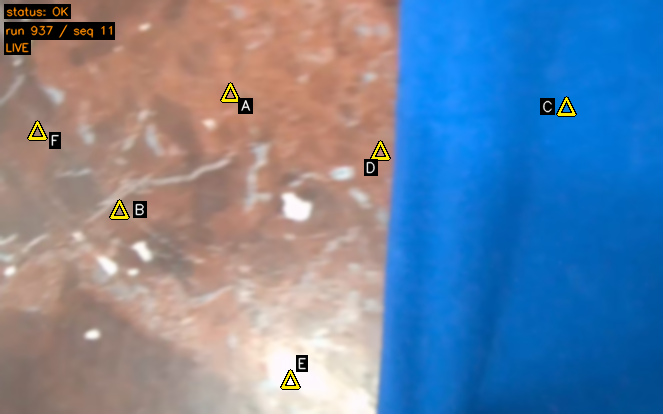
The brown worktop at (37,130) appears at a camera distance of 0.14 m.
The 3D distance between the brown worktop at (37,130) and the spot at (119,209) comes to 0.03 m.
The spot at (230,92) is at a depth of 0.11 m.
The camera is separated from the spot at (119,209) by 0.13 m.
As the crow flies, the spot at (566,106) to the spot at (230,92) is 0.07 m.
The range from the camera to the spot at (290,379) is 0.11 m.
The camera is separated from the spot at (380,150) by 0.10 m.
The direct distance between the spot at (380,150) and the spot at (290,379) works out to 0.05 m.
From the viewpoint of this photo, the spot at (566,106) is 0.08 m away.
